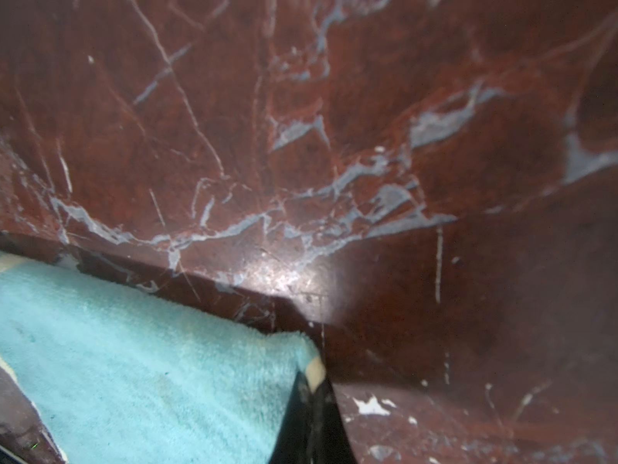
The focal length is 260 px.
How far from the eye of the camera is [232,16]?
65 millimetres

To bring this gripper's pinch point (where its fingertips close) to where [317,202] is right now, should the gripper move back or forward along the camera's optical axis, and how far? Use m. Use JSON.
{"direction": "back", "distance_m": 0.019}

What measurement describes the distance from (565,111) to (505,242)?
27 millimetres

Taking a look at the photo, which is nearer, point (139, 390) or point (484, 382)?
point (484, 382)

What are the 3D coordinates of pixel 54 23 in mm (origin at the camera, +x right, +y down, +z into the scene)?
(-81, -62, 83)

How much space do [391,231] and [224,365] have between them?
77mm

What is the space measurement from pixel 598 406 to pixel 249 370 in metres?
0.101

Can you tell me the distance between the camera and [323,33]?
5.9cm

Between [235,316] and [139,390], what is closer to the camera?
[235,316]

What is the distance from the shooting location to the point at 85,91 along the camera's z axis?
8.9cm

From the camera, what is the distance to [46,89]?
94 millimetres

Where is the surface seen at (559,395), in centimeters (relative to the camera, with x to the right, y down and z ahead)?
(6.8, 4.2, 7.1)

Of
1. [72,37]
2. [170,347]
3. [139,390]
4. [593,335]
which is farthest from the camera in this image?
[139,390]

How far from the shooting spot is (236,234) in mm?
89

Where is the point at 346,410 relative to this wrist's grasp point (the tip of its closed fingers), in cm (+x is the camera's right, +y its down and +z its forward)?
(1.5, 1.4, 0.7)

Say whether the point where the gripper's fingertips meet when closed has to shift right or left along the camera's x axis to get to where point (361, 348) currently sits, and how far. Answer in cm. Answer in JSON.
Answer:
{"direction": "right", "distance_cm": 1.9}

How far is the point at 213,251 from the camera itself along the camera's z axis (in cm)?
9.5

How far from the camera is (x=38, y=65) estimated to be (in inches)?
3.60

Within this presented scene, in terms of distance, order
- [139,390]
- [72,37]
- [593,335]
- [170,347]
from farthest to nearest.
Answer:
[139,390], [170,347], [72,37], [593,335]

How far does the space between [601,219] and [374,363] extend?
0.068 meters

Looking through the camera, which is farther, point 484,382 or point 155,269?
point 155,269

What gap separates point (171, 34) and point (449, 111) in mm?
74

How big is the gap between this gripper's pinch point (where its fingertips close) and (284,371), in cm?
1.1

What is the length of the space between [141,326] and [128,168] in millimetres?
60

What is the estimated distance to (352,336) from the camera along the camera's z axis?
0.287 feet

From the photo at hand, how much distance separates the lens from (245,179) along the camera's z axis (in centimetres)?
8.0

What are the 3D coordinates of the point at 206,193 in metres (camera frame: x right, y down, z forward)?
(-0.034, -0.012, 0.087)
